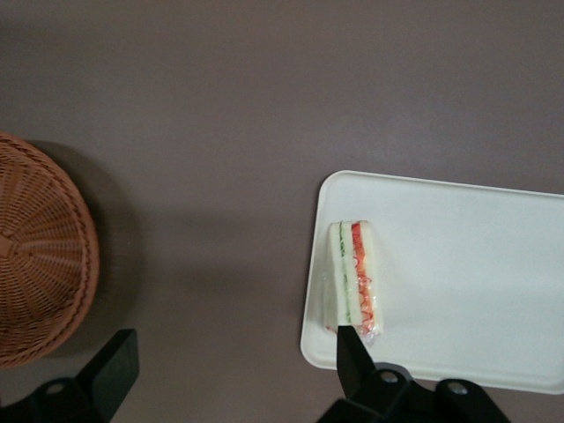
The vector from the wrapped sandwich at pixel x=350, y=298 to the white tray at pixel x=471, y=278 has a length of 7 inches.
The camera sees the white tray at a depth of 18 inches.
